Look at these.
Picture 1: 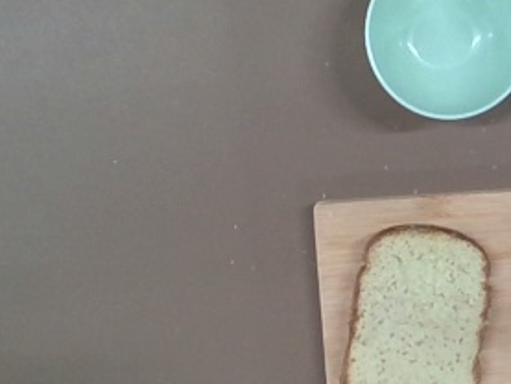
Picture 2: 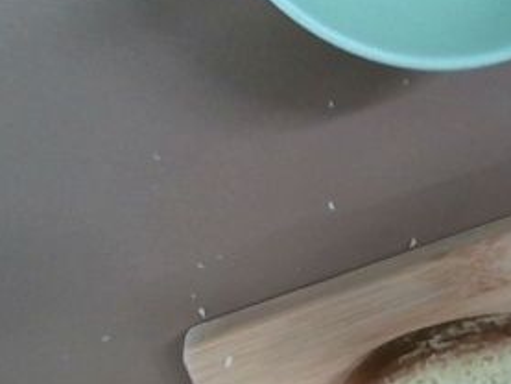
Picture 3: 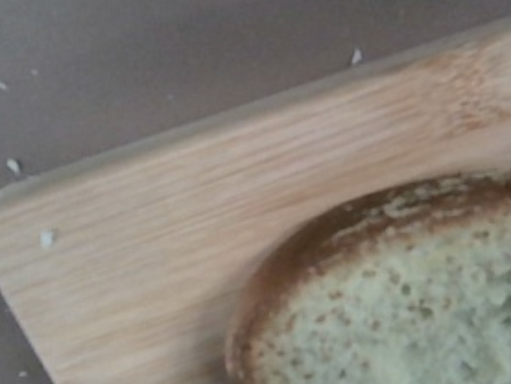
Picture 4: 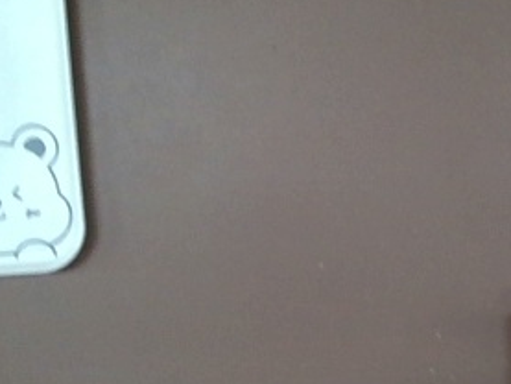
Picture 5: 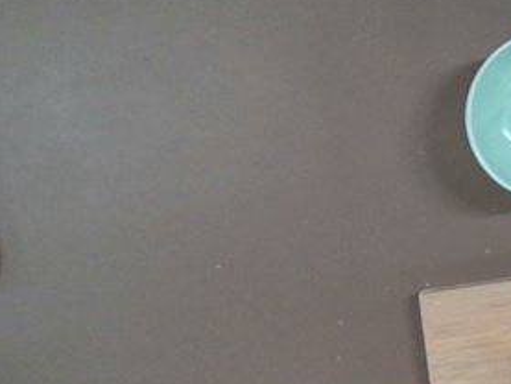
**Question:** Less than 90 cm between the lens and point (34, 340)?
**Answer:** yes

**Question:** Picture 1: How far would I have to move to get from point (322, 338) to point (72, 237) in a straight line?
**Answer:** It comes to 21.7 cm.

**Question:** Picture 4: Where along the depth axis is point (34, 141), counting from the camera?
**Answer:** The camera is 58.1 cm from point (34, 141).

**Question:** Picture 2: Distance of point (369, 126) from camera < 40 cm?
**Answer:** yes

